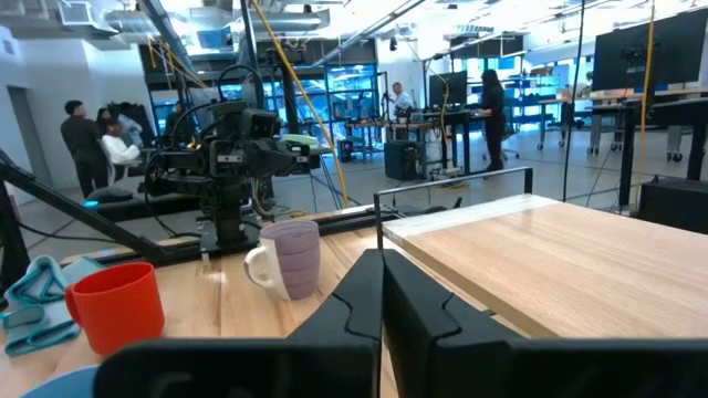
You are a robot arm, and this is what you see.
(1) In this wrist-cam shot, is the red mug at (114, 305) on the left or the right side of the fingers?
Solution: Left, that's it.
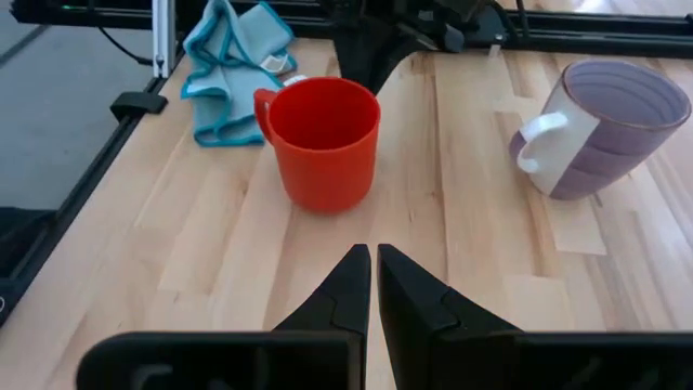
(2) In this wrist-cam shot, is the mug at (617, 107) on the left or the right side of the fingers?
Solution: Right, that's it.
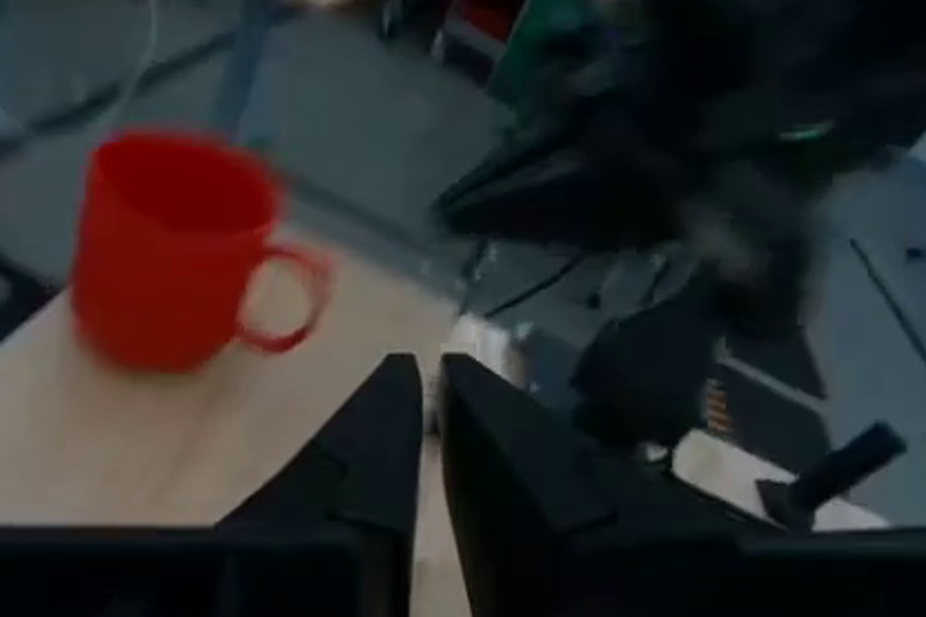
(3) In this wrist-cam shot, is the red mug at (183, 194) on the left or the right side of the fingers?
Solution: Left, that's it.
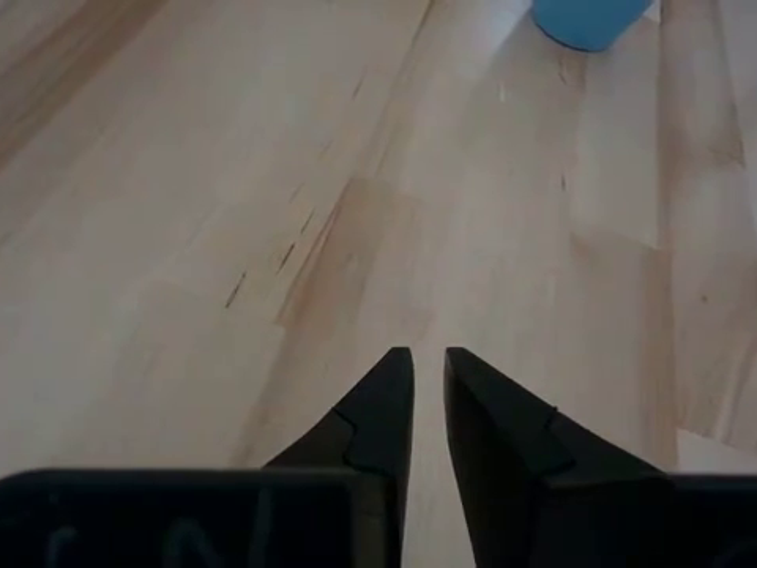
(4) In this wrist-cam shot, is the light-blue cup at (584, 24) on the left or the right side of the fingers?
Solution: Right, that's it.
